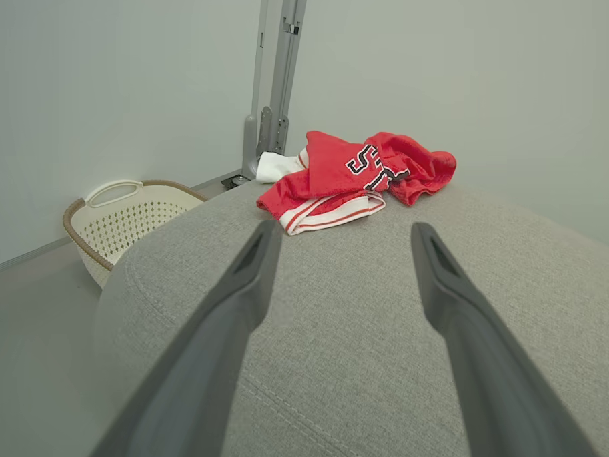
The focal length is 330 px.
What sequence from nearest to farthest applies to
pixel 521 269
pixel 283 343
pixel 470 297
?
pixel 470 297 < pixel 283 343 < pixel 521 269

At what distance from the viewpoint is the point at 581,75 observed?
1.683ft

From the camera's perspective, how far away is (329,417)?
19.6cm

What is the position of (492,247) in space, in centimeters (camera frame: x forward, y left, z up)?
(33.7, -20.5, -2.2)

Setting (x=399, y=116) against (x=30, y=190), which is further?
(x=399, y=116)

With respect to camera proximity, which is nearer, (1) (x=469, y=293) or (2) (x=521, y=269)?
(1) (x=469, y=293)

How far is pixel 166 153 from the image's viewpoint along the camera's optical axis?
0.688m

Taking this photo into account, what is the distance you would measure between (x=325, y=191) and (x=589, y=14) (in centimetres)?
57.0

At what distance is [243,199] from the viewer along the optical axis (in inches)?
13.51

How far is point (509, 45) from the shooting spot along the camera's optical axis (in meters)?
0.537

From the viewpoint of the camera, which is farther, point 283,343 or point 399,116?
point 399,116

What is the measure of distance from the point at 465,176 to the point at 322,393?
63.6 cm

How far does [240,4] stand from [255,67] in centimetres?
13.7

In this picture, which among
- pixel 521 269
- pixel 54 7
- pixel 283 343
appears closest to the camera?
pixel 283 343

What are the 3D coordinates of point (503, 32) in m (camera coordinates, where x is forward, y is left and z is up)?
(0.532, -0.358, 0.355)

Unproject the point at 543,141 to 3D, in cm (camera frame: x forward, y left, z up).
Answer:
(59.2, -47.5, 17.2)

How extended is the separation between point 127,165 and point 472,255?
2.001ft

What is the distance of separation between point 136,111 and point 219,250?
1.464 ft

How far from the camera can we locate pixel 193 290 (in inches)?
9.72

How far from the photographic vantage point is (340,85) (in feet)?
2.313

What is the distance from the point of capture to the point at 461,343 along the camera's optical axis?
0.238ft

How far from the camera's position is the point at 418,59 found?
0.612 metres

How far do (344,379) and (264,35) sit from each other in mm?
738
